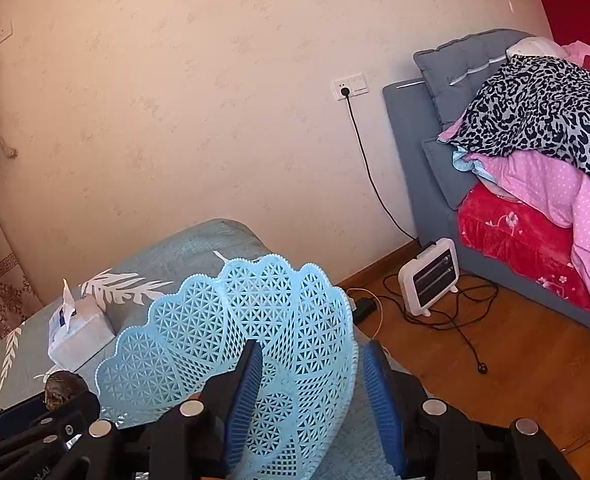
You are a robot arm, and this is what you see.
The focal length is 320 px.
1. I want to know how far the pale blue plastic lattice basket at [293, 313] is from the camera. Roughly is fine. Answer in a sentence.
I'd estimate 22 cm.
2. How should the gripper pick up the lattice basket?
Pinch its thin scalloped rim between the fingers and lift gently, keeping it level so that anything inside stays put.
3. I'd like the distance from the camera to the spot at [170, 310]. Roughly is fine. Tell me briefly.
Roughly 26 cm.
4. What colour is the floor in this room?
The floor is a reddish brown.
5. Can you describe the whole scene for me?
A gripper with dark fingers reaches towards a light blue openwork basket on a surface covered with grey cloth with a white leaf pattern. Behind it are a plain pale wall with a socket and a black cable running down to the floor. On the right, a white device stands on the wooden floor near grey padded furniture piled with pink, red and black-and-white patterned fabrics.
6. From the camera, how far is the white tissue pack at [78, 328]? Roughly is fine. Tell me briefly.
Roughly 31 cm.
